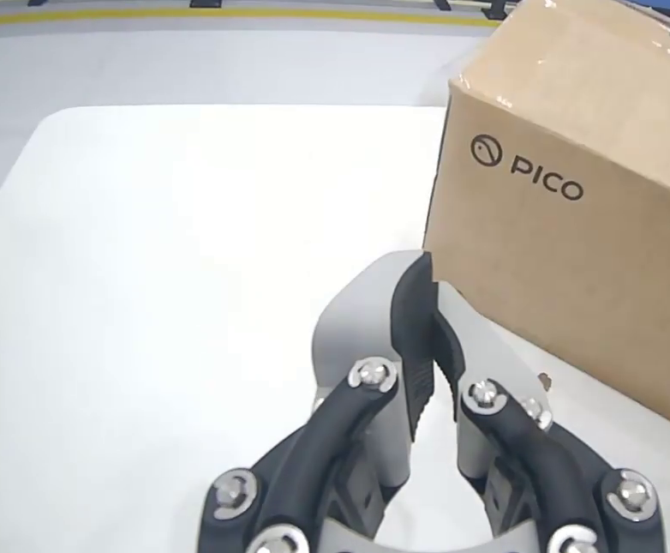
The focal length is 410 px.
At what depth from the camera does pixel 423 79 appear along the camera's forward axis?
1.716m

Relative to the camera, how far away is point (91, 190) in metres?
0.405

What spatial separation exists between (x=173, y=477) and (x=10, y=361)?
5.65 inches

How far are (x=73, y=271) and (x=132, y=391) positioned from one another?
4.69 inches

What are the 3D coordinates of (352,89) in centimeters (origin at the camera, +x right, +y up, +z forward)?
(6.9, 74.4, 165.8)

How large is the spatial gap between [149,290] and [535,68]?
0.991 ft

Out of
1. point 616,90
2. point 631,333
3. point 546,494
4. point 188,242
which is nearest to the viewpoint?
point 546,494

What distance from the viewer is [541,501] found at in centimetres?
6.2

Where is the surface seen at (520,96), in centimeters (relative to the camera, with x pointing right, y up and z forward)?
(8.9, 8.8, 18.6)

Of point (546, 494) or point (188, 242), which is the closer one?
point (546, 494)

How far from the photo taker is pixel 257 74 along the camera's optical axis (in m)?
1.716

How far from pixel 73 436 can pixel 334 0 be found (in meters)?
2.371

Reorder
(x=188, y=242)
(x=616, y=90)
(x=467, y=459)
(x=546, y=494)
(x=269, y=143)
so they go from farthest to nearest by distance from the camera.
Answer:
(x=269, y=143), (x=188, y=242), (x=616, y=90), (x=467, y=459), (x=546, y=494)

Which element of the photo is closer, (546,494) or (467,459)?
(546,494)

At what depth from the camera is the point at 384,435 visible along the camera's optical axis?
0.082 meters

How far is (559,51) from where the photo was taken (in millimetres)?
197

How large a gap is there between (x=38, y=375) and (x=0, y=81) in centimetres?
185.0

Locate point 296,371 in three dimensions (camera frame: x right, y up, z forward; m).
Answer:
(-0.025, -0.065, 0.292)

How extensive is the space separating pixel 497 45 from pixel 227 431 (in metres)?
0.275

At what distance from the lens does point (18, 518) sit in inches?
9.89

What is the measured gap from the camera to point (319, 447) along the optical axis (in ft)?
0.242

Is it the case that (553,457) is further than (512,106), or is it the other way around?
(512,106)

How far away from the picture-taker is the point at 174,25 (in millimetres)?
1934
